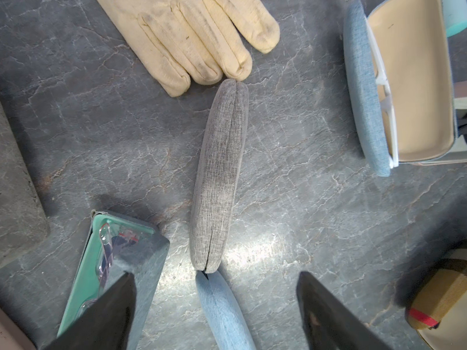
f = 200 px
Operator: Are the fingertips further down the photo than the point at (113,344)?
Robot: No.
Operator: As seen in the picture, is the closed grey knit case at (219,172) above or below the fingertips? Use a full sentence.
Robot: The closed grey knit case at (219,172) appears above the fingertips in the picture.
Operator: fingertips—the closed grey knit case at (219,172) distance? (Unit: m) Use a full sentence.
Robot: Measured at the fingertips, my distance to the closed grey knit case at (219,172) is 0.078 meters.
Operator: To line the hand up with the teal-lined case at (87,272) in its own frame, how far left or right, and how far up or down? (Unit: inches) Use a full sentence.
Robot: Aligning the claw with the teal-lined case at (87,272) in the gripper's own frame takes 4.9 inches left and 3.3 inches down.
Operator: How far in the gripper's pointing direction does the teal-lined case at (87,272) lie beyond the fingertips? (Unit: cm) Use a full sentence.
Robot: Measured along the approach axis, the fingertips are short of the teal-lined case at (87,272) by 7.0 centimeters.
